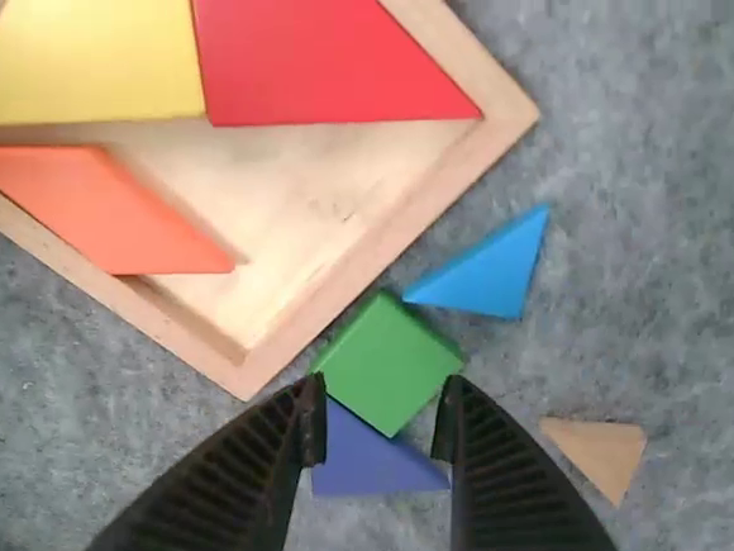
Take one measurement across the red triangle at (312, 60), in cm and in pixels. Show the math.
Actual size ≈ 5.7 cm
Edge pixels: (200, 63), (431, 57)
Apparent size = √((431 − 200)² + (63 − 57)²) = 231 px
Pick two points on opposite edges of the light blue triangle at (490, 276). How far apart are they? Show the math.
Actual size ≈ 2.5 cm
Edge pixels: (472, 248), (517, 317)
Apparent size = √((517 − 472)² + (317 − 248)²) = 82 px
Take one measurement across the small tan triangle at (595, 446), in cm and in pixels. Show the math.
Actual size ≈ 2.2 cm
Edge pixels: (574, 467), (619, 423)
Apparent size = √((619 − 574)² + (467 − 423)²) = 63 px
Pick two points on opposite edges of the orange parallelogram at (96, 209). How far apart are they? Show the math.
Actual size ≈ 2.9 cm
Edge pixels: (70, 245), (128, 167)
Apparent size = √((128 − 70)² + (245 − 167)²) = 97 px
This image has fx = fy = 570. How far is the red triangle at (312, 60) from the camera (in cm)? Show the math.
Depth = focal length × actual size ÷ apparent size = 570 × 5.7 ÷ 231 = 14.1 cm
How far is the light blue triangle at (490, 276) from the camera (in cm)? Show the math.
Depth = focal length × actual size ÷ apparent size = 570 × 2.5 ÷ 82 = 17.4 cm
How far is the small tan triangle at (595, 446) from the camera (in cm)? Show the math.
Depth = focal length × actual size ÷ apparent size = 570 × 2.2 ÷ 63 = 19.9 cm
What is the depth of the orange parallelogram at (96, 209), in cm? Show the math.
Depth = focal length × actual size ÷ apparent size = 570 × 2.9 ÷ 97 = 17.0 cm
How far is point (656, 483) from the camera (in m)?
0.211
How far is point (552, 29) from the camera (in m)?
0.149
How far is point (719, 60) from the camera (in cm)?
15.2
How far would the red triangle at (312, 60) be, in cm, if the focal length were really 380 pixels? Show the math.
Depth = focal length × actual size ÷ apparent size = 380 × 5.7 ÷ 231 = 9.4 cm
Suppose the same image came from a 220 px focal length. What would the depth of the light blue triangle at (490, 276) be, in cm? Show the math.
Depth = focal length × actual size ÷ apparent size = 220 × 2.5 ÷ 82 = 6.7 cm
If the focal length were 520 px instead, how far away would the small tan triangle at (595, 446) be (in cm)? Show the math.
Depth = focal length × actual size ÷ apparent size = 520 × 2.2 ÷ 63 = 18.2 cm
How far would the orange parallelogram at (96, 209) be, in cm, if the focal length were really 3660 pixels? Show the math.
Depth = focal length × actual size ÷ apparent size = 3660 × 2.9 ÷ 97 = 109.4 cm
